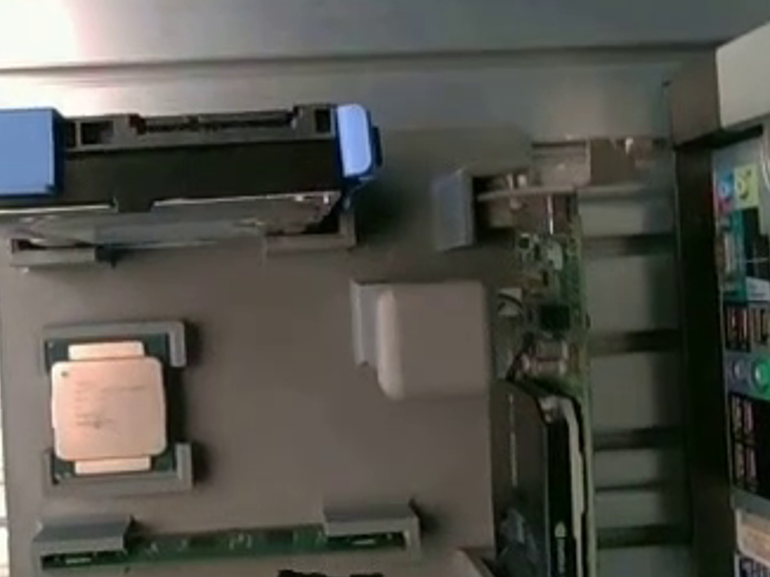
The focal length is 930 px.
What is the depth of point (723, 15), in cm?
38.9
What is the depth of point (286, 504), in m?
0.37
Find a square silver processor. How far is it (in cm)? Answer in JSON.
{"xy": [107, 386], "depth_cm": 35.4}
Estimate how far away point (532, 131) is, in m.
0.39
